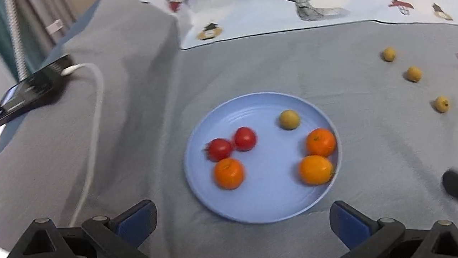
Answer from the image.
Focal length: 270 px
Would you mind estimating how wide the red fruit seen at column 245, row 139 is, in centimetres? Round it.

Roughly 3 cm.

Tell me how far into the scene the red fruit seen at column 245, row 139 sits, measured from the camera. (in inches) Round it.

Roughly 14 in.

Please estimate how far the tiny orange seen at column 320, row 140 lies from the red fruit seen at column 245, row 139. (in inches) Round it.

Roughly 4 in.

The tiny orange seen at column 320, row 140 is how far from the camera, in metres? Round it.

Roughly 0.32 m.

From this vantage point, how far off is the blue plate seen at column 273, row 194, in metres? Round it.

Roughly 0.31 m.

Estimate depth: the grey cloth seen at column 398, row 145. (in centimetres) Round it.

Roughly 33 cm.

